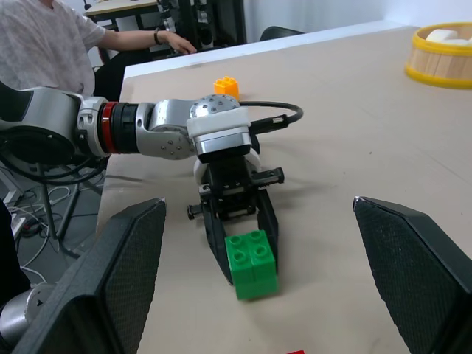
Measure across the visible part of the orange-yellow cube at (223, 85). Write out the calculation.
Actual size ~ 4.3 cm
Edges: (215, 83), (238, 89)
Size in the image = sqrt((238 - 215)**2 + (89 - 83)**2) = 24 px
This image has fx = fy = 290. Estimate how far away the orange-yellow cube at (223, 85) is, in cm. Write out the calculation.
Distance = focal length * actual size / size in the image = 290 * 4.3 / 24 = 52.0 cm
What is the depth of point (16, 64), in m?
0.890
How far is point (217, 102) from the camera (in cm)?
27.0
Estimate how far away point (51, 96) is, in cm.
29.5
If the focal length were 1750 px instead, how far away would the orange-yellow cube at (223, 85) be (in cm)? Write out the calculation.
Distance = focal length * actual size / size in the image = 1750 * 4.3 / 24 = 313.5 cm
